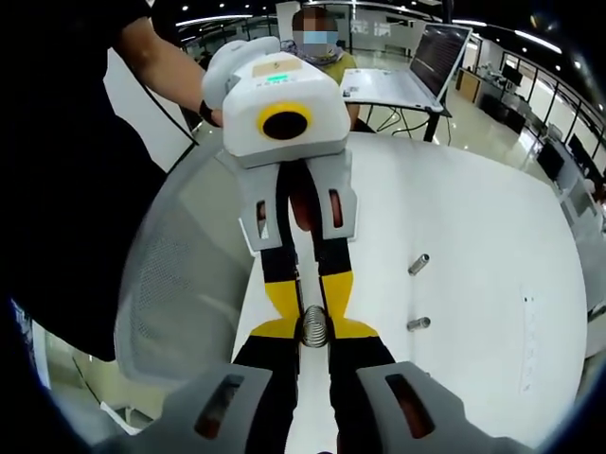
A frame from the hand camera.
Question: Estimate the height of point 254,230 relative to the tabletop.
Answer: It's 196 millimetres up.

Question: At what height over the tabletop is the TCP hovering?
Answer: The drop is 163 millimetres.

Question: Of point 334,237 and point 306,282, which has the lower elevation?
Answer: Point 306,282 is lower.

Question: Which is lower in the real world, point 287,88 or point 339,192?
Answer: It's point 339,192.

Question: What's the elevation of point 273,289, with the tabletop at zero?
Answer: Its height is 179 millimetres.

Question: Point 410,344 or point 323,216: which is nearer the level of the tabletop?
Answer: It's point 410,344.

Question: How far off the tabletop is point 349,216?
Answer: It's 195 millimetres up.

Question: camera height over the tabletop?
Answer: It's 302 millimetres up.

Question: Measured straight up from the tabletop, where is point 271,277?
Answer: Its height is 182 millimetres.

